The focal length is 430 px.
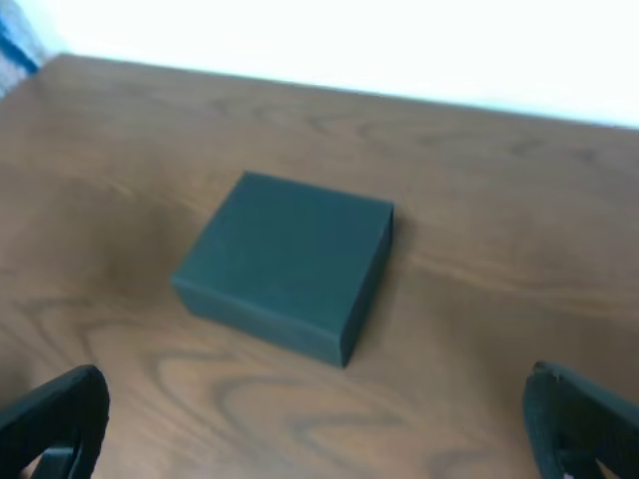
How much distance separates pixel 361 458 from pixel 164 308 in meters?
0.300

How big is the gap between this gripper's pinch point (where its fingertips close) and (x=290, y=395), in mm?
395

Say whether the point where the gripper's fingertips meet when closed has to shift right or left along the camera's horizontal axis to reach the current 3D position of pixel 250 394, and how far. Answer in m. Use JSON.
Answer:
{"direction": "left", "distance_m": 0.073}

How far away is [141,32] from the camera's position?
888mm

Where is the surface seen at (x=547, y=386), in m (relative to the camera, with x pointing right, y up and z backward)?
(0.045, -0.029, -0.086)

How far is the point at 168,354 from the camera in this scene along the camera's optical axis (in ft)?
1.670

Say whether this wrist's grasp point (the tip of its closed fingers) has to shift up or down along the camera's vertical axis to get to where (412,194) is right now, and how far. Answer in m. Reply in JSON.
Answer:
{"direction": "up", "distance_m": 0.098}

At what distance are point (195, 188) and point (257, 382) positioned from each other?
0.337 metres

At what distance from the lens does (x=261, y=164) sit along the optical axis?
69.5 centimetres

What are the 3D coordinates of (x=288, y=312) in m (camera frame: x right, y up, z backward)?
(-0.032, -0.072, -0.432)

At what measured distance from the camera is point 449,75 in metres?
0.708

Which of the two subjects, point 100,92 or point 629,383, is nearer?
point 629,383

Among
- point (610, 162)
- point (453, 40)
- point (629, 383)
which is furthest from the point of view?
point (453, 40)

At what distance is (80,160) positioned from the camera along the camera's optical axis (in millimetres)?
757

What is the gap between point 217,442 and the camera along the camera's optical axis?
444 millimetres

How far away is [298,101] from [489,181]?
0.367 metres

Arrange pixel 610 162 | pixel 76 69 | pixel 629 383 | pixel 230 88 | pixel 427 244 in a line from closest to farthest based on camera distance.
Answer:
pixel 629 383 < pixel 427 244 < pixel 610 162 < pixel 230 88 < pixel 76 69

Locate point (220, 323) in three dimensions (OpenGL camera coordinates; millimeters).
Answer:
(-122, -103, -526)

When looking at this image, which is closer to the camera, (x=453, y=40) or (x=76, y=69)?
(x=453, y=40)

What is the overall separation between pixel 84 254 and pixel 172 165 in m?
0.200

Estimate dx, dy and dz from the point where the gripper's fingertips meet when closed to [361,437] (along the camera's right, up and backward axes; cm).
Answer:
(4.4, -16.3, -33.8)

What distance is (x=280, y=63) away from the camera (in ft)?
2.682

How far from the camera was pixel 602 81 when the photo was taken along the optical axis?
0.630m

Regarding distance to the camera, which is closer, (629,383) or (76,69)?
(629,383)

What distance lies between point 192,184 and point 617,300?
1.947 feet

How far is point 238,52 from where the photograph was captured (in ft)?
2.741

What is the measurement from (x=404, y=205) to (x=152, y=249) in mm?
362
